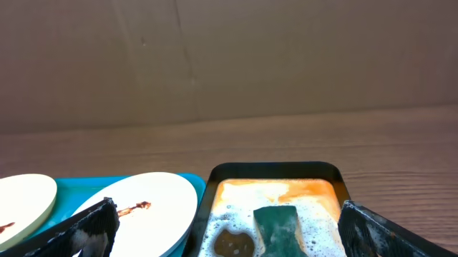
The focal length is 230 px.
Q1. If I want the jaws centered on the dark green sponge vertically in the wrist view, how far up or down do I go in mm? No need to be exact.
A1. down 142 millimeters

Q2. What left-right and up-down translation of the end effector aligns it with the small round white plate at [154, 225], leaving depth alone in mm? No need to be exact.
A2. left 103 millimeters, down 191 millimeters

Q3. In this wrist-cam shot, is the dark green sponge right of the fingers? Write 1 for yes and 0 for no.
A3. 1

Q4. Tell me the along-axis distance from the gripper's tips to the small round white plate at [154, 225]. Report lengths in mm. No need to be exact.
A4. 166 millimeters

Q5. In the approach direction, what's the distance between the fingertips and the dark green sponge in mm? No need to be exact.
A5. 135 millimeters

